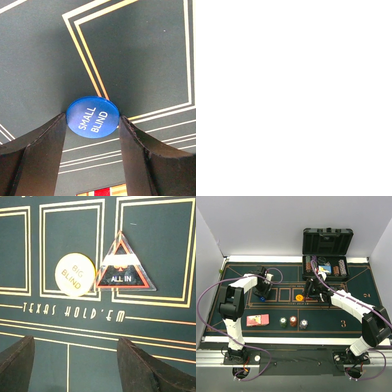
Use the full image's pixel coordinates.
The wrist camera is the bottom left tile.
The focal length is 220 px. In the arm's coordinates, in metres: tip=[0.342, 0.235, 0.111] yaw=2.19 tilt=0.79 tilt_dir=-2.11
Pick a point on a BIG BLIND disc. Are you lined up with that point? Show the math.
BIG BLIND disc: at (75, 274)
Where the gripper would land if it went straight down: (112, 317)
Error right in the picture ≈ -0.043 m
Error up in the picture ≈ 0.047 m
Picture right, in the arm's axes = (cos(yaw), sin(yaw)) = (cos(2.19), sin(2.19)) = (-0.580, 0.814)
Picture up, in the arm's axes = (-sin(yaw), cos(yaw)) = (-0.814, -0.580)
Move = error right · picture right + error up · picture up = -0.043 · (-0.580, 0.814) + 0.047 · (-0.814, -0.580) = (-0.013, -0.062) m
New position = tip + move = (0.342, 0.235) + (-0.013, -0.062) = (0.329, 0.173) m
Distance to move = √((-0.013)² + (-0.062)²) = 0.063 m
Lined up (within 0.02 m)? 0.063 ≥ 0.02, so no
